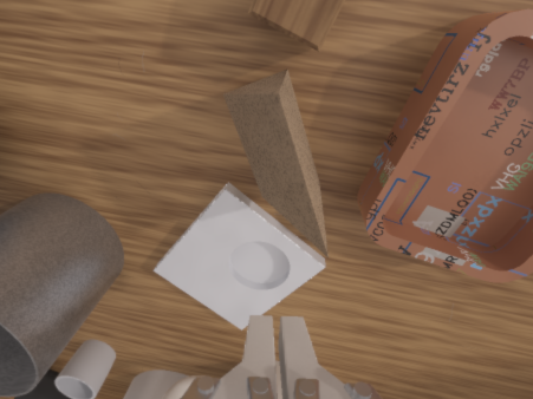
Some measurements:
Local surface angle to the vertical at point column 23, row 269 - 0 degrees
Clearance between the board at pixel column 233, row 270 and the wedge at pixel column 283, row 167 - 0.5 centimetres
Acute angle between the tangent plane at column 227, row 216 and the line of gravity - 90 degrees
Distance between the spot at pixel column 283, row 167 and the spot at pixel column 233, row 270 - 9.8 centimetres
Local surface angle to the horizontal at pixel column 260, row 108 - 64 degrees
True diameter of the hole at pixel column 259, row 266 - 3.5 centimetres
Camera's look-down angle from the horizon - 63 degrees
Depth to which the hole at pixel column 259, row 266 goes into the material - 0.6 centimetres
